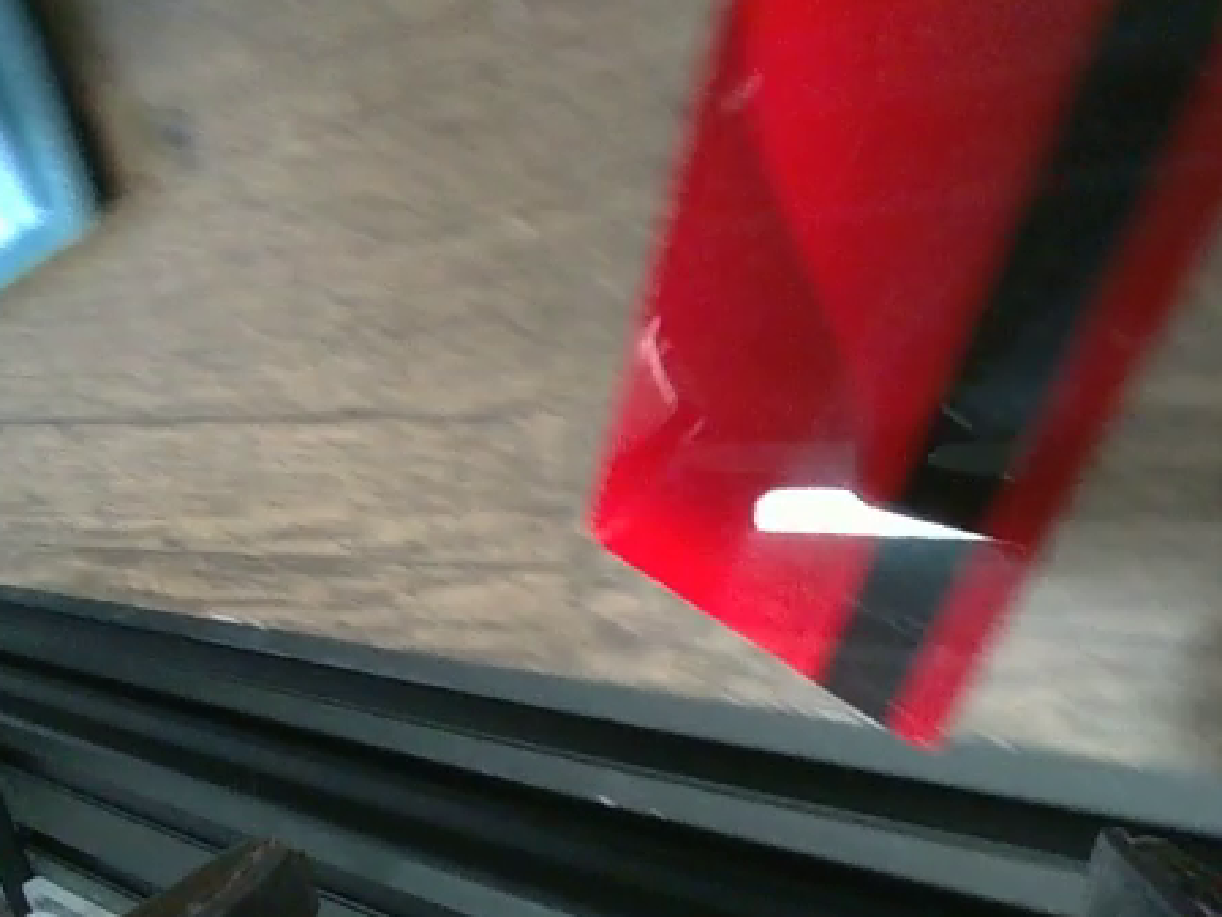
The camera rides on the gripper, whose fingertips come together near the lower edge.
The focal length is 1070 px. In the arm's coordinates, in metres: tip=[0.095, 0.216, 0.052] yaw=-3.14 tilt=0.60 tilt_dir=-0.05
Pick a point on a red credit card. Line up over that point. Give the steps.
Red credit card: at (989, 107)
Spot straight below the gripper: (900, 693)
Gap right in the image ≈ 0.004 m
Gap up in the image ≈ 0.066 m
Image right, in the arm's axes = (cos(yaw), sin(yaw)) = (cos(-3.14), sin(-3.14)) = (-1.000, -0.002)
Image up, in the arm's axes = (-sin(yaw), cos(yaw)) = (0.002, -1.000)
Move = gap right · image right + gap up · image up = 0.004 · (-1.000, -0.002) + 0.066 · (0.002, -1.000) = (-0.004, -0.066) m
Target = tip + move = (0.095, 0.216) + (-0.004, -0.066) = (0.091, 0.150) m
Distance to move = √((-0.004)² + (-0.066)²) = 0.066 m
Lined up before moving (within 0.02 m)? 0.066 ≥ 0.02, so no
